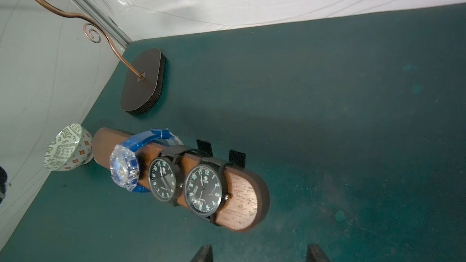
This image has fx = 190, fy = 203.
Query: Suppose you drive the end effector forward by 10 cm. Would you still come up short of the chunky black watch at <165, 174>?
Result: No.
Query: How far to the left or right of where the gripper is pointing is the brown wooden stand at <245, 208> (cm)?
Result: Left by 0.9 cm.
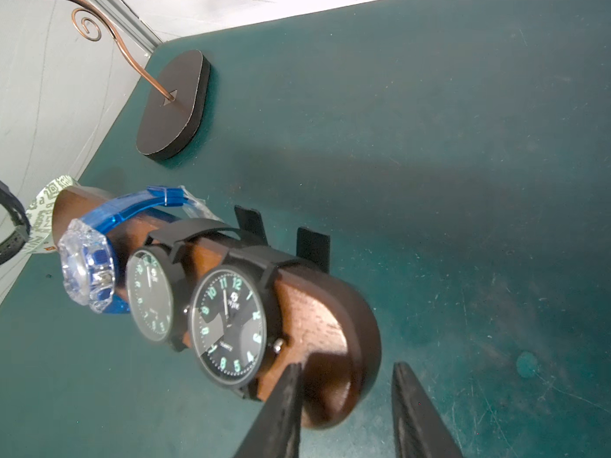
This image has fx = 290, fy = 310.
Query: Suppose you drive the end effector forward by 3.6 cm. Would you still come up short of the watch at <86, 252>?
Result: Yes.
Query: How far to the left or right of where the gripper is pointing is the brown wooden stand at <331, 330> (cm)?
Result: Left by 0.4 cm.
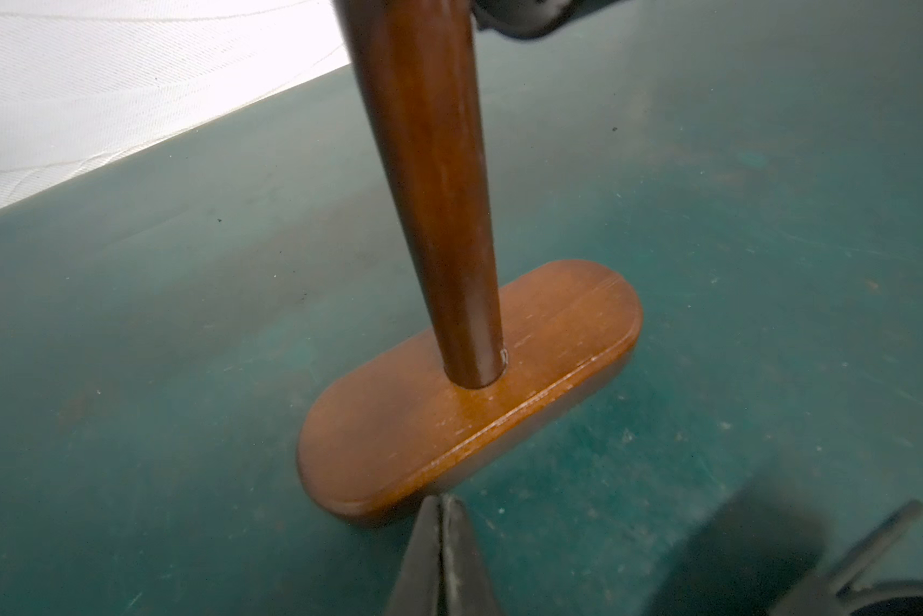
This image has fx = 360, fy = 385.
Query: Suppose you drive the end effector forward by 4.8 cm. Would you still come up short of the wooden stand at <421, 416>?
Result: No.
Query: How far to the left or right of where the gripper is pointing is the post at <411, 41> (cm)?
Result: Left by 0.4 cm.
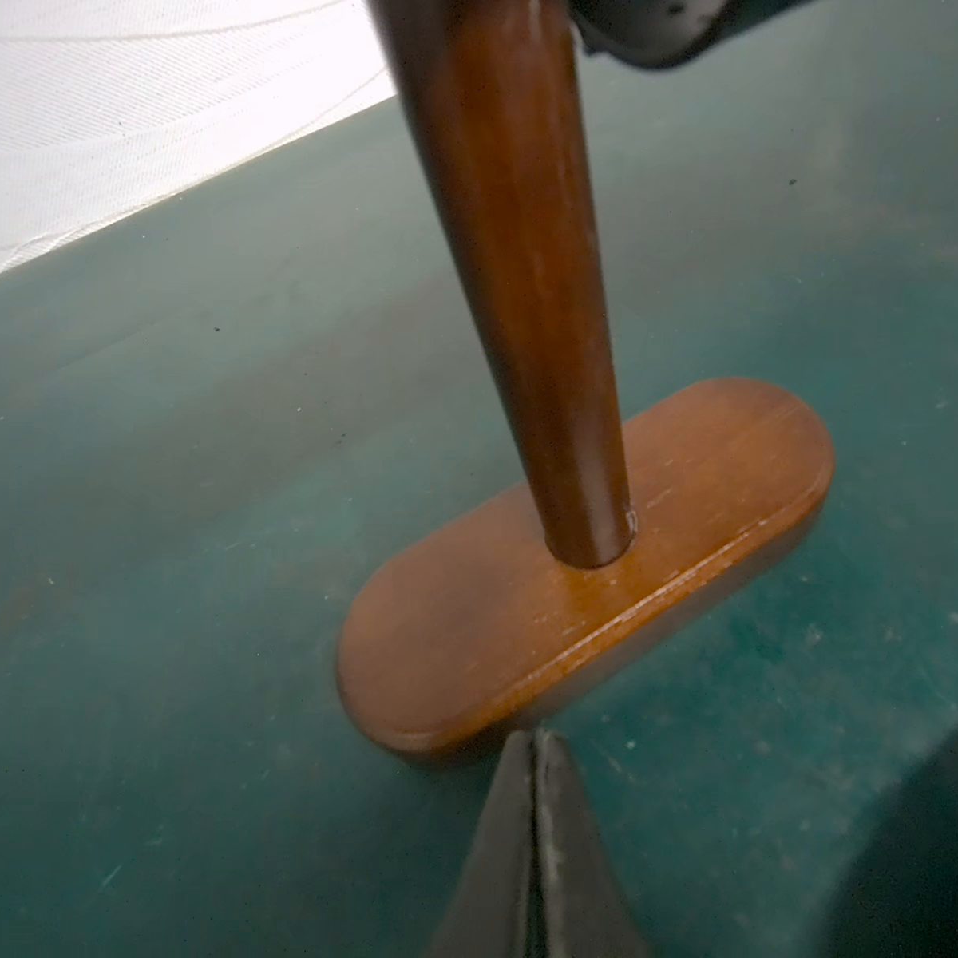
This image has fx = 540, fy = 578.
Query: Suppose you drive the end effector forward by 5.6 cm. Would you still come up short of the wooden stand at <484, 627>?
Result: No.
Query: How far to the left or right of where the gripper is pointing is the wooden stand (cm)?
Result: Left by 1.1 cm.
